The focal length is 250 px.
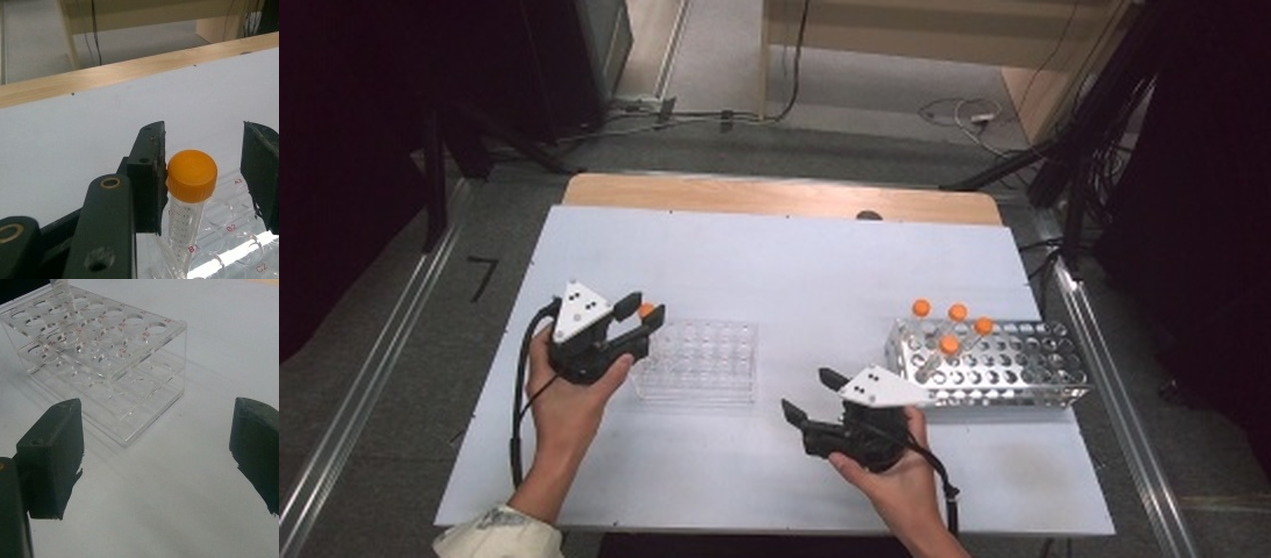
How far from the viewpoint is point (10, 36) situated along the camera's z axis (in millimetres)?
2383

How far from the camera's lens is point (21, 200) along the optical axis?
0.243 m

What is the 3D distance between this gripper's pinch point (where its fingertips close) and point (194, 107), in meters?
0.233

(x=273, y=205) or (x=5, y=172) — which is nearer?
(x=273, y=205)

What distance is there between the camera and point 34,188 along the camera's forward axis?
0.826 feet

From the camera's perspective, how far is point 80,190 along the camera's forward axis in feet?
0.809

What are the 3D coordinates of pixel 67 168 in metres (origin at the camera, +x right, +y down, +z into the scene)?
(-0.070, 0.029, 0.268)

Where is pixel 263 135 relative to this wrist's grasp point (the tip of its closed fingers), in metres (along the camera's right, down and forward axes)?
(0.019, -0.004, -0.019)

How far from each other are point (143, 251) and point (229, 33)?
6.040ft

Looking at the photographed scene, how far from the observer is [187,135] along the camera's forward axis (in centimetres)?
29.2

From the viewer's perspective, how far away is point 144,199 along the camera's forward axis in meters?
0.079

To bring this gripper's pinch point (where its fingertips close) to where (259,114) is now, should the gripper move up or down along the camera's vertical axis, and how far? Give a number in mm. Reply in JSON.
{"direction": "up", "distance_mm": 35}

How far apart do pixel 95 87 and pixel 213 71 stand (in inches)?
7.39

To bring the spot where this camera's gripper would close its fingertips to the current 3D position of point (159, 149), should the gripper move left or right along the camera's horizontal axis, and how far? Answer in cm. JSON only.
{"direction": "left", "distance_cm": 2.0}

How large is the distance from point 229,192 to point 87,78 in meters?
0.311

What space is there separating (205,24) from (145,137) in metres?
2.325

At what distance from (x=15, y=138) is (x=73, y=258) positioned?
0.286 metres

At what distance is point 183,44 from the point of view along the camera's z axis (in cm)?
212.9

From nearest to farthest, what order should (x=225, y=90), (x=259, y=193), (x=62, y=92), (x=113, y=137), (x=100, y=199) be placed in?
(x=100, y=199), (x=259, y=193), (x=113, y=137), (x=225, y=90), (x=62, y=92)

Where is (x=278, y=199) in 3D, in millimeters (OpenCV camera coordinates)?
(44, 19, 74)

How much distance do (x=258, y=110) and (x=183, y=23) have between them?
247.3 cm

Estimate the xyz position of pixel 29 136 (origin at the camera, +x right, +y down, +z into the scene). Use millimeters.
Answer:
(-122, -3, 308)

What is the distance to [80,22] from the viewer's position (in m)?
1.421

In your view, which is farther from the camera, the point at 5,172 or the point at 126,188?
the point at 5,172

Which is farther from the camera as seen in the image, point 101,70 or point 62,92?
point 101,70

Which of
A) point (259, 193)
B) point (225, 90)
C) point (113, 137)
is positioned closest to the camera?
point (259, 193)

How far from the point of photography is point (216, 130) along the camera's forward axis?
29.5 cm
